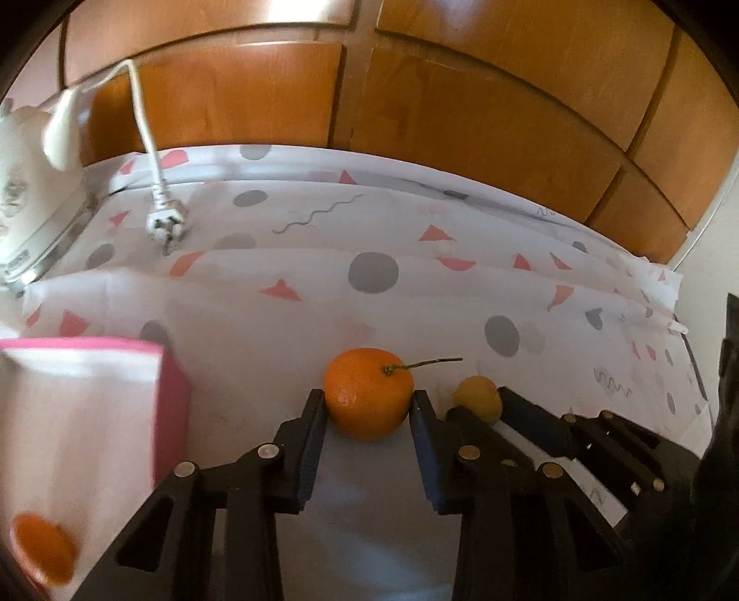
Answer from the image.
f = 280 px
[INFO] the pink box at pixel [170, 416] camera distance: 9 cm
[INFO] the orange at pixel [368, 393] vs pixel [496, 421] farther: pixel [496, 421]
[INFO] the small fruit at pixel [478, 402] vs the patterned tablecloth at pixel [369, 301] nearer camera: the small fruit
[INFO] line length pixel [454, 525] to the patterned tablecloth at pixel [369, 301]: 13 cm
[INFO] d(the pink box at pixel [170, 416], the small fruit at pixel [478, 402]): 14 cm
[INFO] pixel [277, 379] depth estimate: 13 cm
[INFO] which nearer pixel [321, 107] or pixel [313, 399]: pixel [313, 399]
